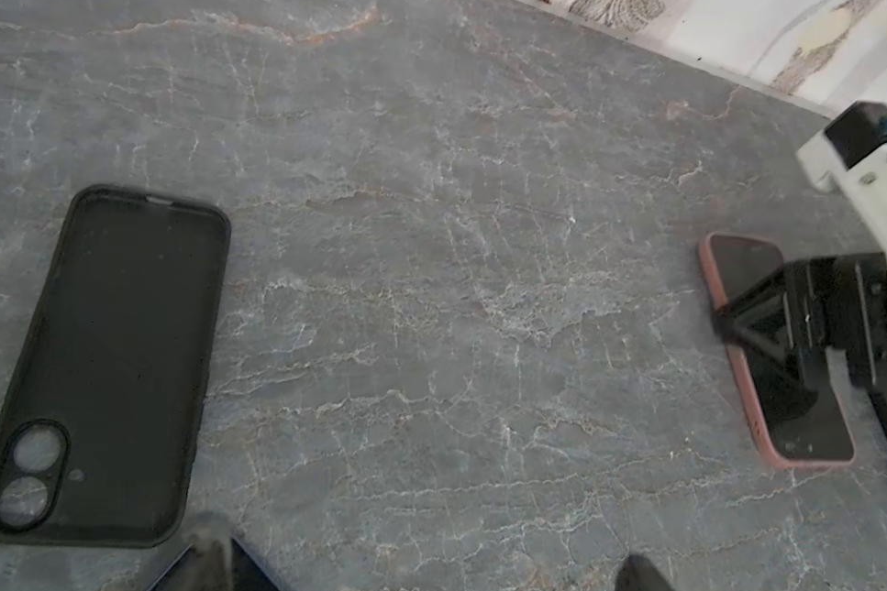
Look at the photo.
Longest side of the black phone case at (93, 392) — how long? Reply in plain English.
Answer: I'd put the black phone case at (93, 392) at 15.1 cm.
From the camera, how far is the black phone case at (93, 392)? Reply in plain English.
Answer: Estimated at 26.3 cm.
